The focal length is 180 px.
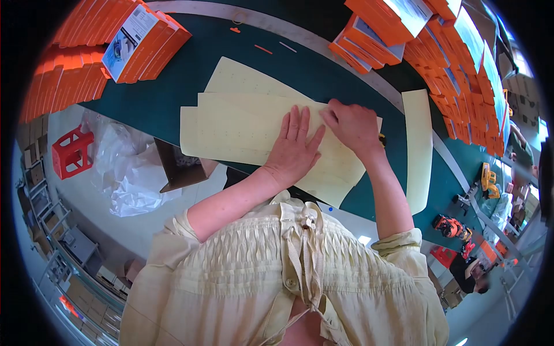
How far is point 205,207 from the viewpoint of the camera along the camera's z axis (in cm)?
27.4

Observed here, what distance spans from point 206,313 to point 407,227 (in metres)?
0.326

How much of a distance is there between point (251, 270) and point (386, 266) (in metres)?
0.145

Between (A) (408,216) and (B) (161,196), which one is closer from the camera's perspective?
(A) (408,216)

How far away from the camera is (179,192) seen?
47.73 inches

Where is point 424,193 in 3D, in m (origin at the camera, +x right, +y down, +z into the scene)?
(0.471, 0.039, 0.449)

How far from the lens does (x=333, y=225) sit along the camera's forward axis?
0.221 m

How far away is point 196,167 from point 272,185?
2.650 ft

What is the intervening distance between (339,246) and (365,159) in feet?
0.534

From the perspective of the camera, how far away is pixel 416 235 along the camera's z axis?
0.236m

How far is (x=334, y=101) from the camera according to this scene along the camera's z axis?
29.6 cm

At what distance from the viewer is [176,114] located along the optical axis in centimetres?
31.2

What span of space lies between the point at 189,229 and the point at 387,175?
0.333 metres

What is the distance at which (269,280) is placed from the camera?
6.02 inches

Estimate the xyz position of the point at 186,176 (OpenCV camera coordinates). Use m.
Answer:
(-0.543, -0.026, 0.887)

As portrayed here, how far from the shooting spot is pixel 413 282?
131 mm

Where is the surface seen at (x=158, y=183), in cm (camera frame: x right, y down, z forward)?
(-75.4, 1.3, 87.6)

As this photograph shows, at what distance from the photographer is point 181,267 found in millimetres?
148

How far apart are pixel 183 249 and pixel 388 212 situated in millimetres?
323
